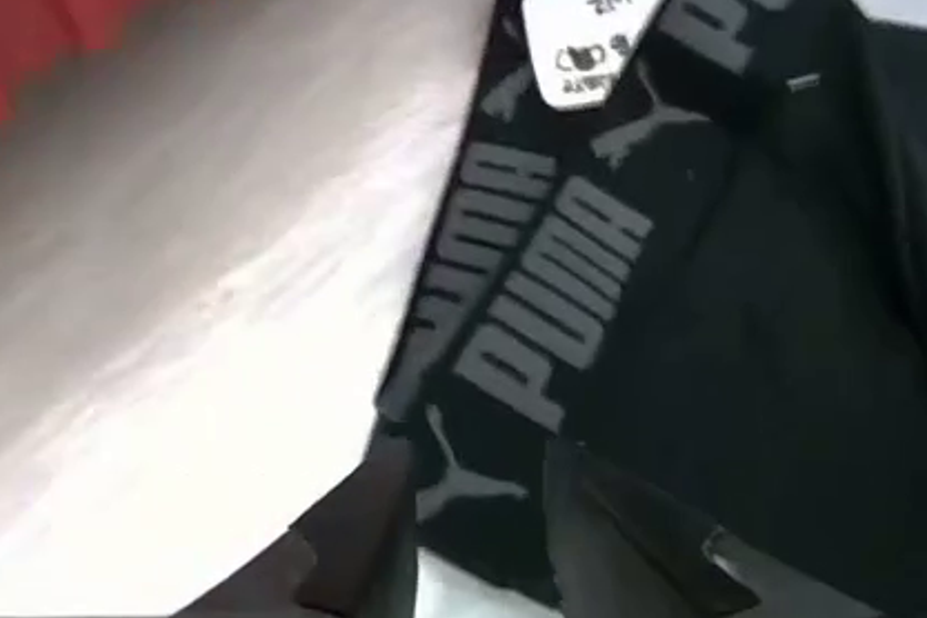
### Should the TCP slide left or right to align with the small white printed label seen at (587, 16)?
right

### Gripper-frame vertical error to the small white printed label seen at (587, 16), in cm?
up: 7.7

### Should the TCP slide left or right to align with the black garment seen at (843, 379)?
right

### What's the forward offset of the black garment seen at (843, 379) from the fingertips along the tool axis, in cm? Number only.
8.1

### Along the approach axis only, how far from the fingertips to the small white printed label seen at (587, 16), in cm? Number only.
14.7

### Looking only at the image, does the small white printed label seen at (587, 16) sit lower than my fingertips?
no

